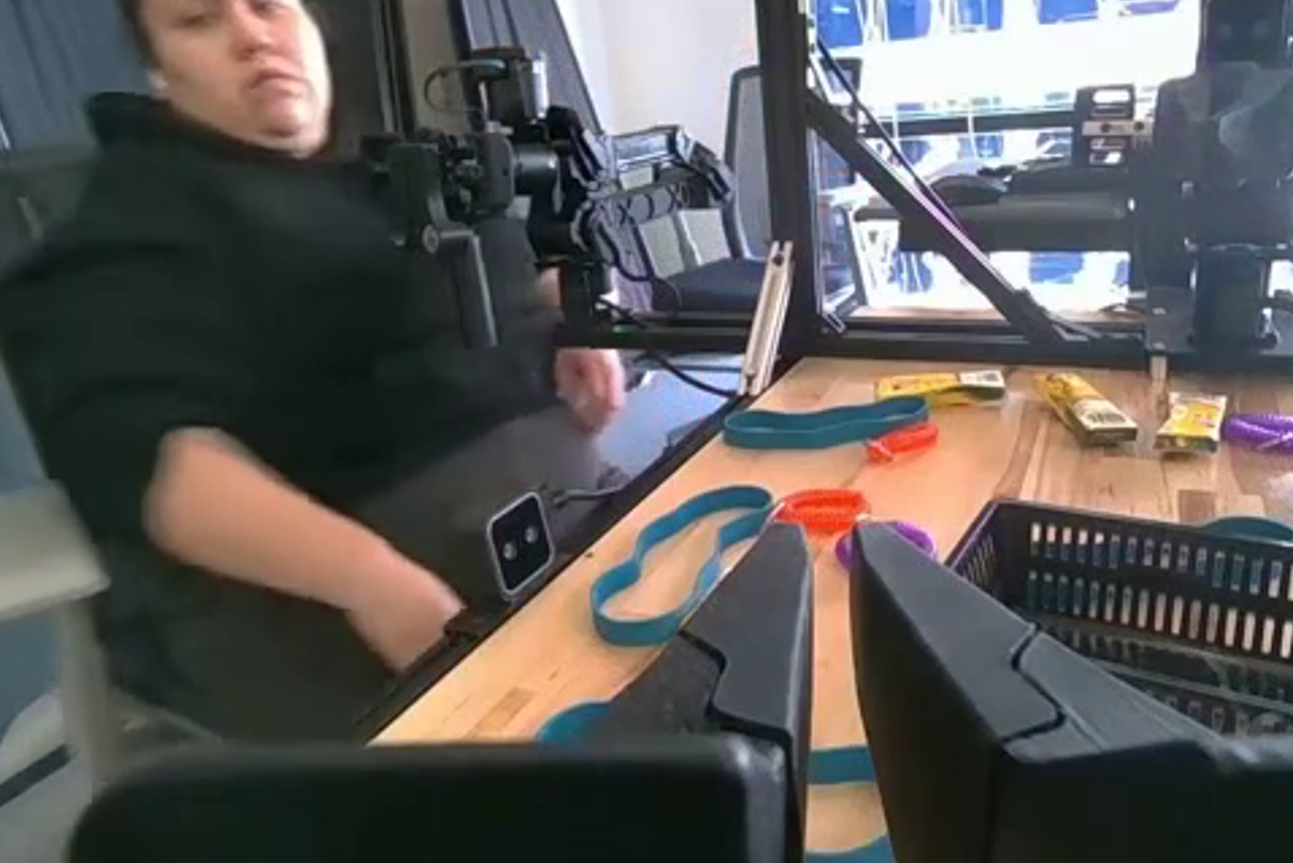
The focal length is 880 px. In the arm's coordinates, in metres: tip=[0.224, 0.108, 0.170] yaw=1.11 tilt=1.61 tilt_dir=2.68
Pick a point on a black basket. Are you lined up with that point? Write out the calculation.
Black basket: at (1242, 623)
Going straight down, the gripper lands: below the picture
Error right in the picture ≈ 0.175 m
Error up in the picture ≈ 0.219 m
Picture right, in the arm's axes = (cos(yaw), sin(yaw)) = (cos(1.11), sin(1.11)) = (0.445, 0.896)
Picture up, in the arm's axes = (-sin(yaw), cos(yaw)) = (-0.896, 0.445)
Move = error right · picture right + error up · picture up = 0.175 · (0.445, 0.896) + 0.219 · (-0.896, 0.445) = (-0.118, 0.254) m
Target = tip + move = (0.224, 0.108) + (-0.118, 0.254) = (0.106, 0.362) m
Length of the move = √((-0.118)² + 0.254²) = 0.280 m
Lined up (within 0.02 m)? 0.280 ≥ 0.02, so no
